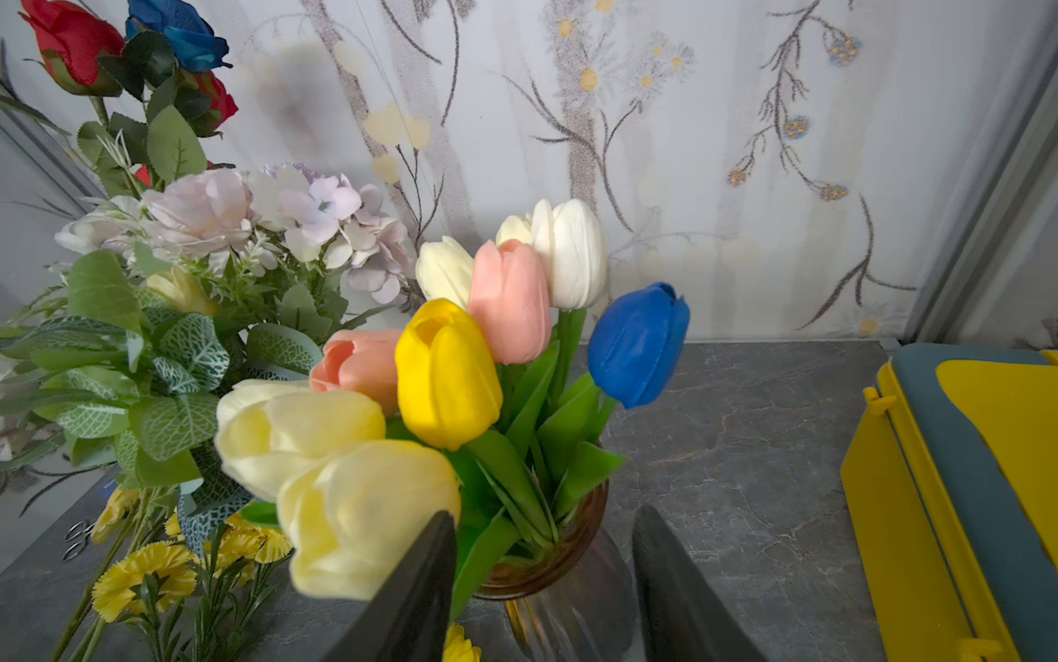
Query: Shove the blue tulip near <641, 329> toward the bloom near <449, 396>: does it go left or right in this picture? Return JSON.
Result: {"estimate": "left"}
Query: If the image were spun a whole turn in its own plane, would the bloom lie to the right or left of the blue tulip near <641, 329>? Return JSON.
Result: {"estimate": "left"}
